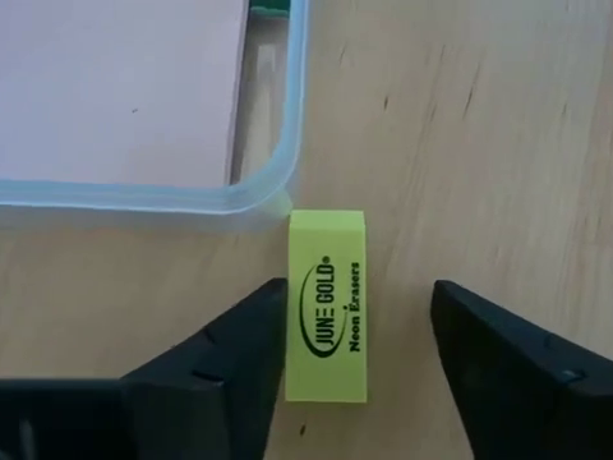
1. How far away from the viewer does the tiny yellow block at 326,308 sit? Round it. Write numbers in words.
Four inches.
2. Which is nearer to the camera, would you say: the point at 240,332 or the point at 562,437?
The point at 562,437.
3. Where along the depth axis is the point at 294,137, counting from the camera? Round it. Write numbers in words.
Five inches.
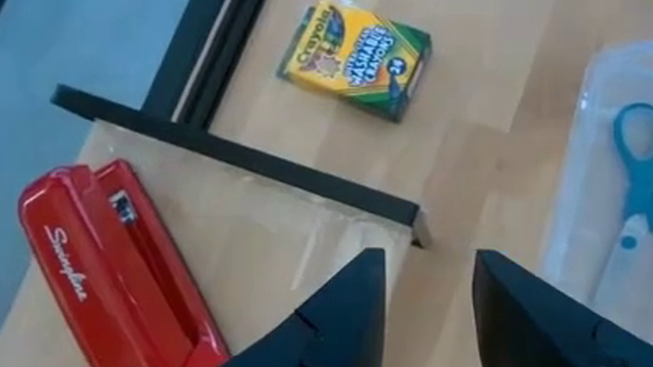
4. How far away from the viewer does the blue-handled scissors at 652,187 sit? Round it. Write numbers in words.
Fifteen inches.
5. Which is nearer to the camera, would you say: the point at 305,92 or the red stapler at 117,269?
The red stapler at 117,269.
6. Where along the depth axis is the point at 84,217, counting from the camera? Round it. Write numbers in words.
Ten inches.
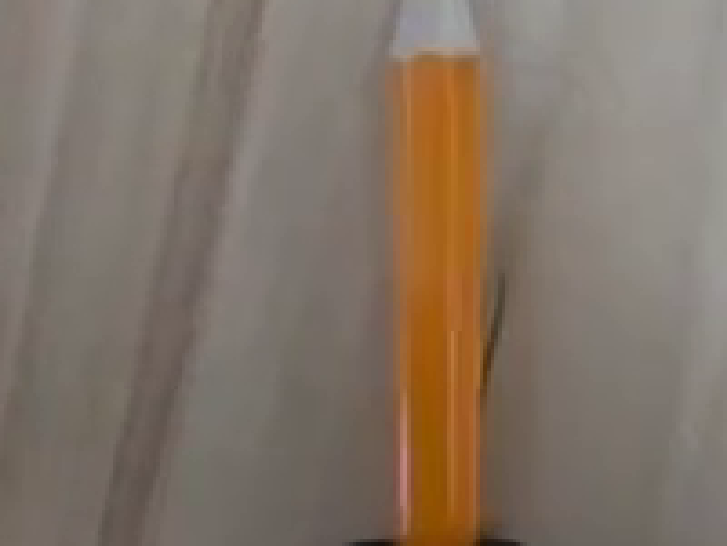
7. How far away from the viewer does the orange wooden pencil at 441,300 sit? Round it. Write numbers in words.
Four inches.
8. Where along the depth axis is the point at 590,60, counting from the camera? Round it. Write numbers in words.
Four inches.
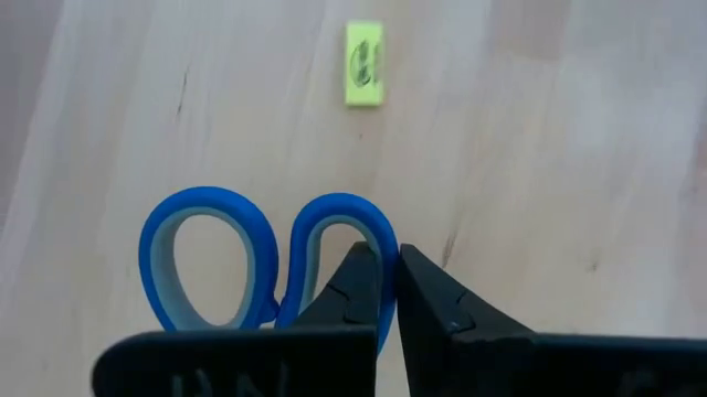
9. How far away from the viewer does the blue-handled scissors at 266,259 sit? Round it. Write numbers in words.
Four inches.
10. Where along the depth axis is the point at 581,331, counting from the camera? Round it. Write numbers in words.
Eight inches.
